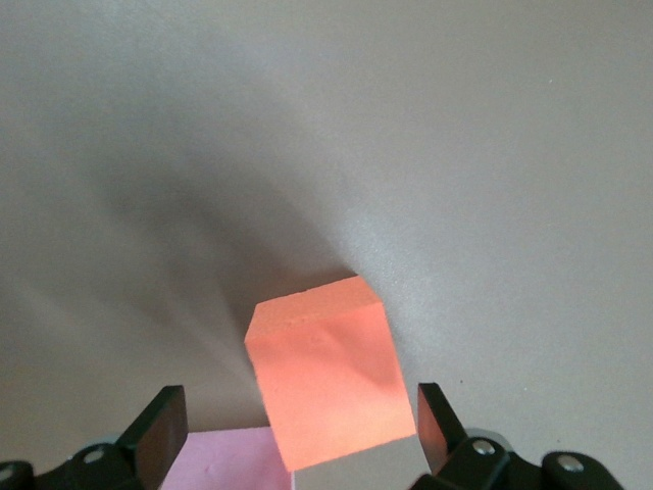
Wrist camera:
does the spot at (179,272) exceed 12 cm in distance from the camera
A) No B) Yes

B

